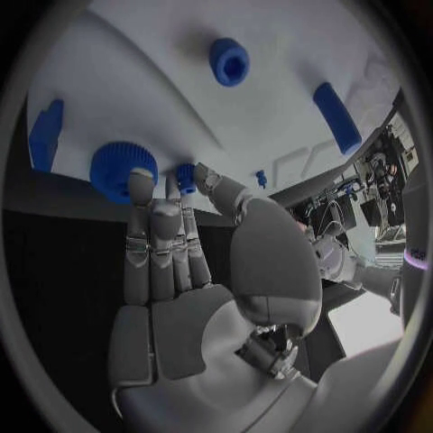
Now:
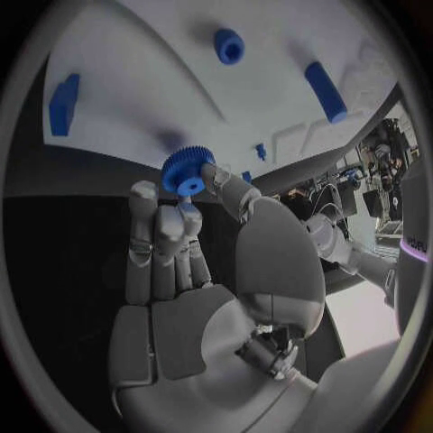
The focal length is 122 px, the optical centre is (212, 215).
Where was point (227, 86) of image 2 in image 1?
[224, 110]
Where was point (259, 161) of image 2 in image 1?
[259, 188]
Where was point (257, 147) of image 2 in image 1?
[257, 174]
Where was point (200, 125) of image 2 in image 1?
[195, 152]
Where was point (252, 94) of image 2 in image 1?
[252, 119]
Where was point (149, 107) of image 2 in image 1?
[138, 133]
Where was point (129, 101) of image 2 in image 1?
[116, 126]
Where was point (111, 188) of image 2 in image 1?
[105, 208]
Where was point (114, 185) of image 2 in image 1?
[108, 205]
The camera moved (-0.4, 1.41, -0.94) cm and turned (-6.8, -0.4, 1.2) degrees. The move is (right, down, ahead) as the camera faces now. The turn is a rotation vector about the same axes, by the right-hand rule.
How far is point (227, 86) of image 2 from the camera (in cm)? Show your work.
Match in image 1: (224, 110)
Lens distortion: too large to triangulate
Depth by eye ≈ 7.0 cm
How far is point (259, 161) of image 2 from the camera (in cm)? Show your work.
Match in image 1: (259, 188)
Lens distortion: too large to triangulate
Depth by eye ≈ 22.8 cm
